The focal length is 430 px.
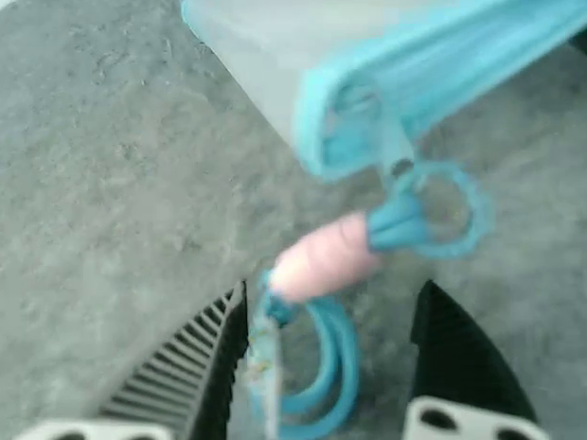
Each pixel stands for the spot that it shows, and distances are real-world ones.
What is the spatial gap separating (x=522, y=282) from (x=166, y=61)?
0.222 meters

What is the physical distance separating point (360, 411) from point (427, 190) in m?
0.093

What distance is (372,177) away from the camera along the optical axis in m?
0.192

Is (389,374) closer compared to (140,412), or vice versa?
(140,412)

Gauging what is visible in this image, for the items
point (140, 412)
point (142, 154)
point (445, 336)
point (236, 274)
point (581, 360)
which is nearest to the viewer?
point (140, 412)

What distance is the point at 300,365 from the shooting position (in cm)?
17.2

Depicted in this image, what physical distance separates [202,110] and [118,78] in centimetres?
6.9

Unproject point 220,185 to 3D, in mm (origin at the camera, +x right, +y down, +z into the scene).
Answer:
(-37, -17, 213)

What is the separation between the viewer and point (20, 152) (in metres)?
0.260

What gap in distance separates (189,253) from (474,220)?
12.7cm

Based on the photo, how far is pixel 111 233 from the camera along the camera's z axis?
0.219m

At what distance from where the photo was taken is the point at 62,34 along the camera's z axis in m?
0.299

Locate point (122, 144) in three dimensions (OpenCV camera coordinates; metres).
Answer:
(-0.096, -0.042, 0.240)

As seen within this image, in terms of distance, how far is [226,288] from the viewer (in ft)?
0.628

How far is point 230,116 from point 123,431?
0.589ft

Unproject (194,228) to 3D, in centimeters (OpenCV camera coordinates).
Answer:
(-4.8, 0.4, 20.7)

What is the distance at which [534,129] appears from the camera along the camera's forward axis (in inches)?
7.15

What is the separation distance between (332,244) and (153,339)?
120mm

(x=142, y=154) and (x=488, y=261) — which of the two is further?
(x=142, y=154)

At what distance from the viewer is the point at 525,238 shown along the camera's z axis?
0.546ft

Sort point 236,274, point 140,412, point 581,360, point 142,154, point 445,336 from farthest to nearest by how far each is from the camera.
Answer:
point 142,154
point 236,274
point 581,360
point 445,336
point 140,412

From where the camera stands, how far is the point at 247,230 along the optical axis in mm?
199

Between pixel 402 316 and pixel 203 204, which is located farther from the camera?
pixel 203 204
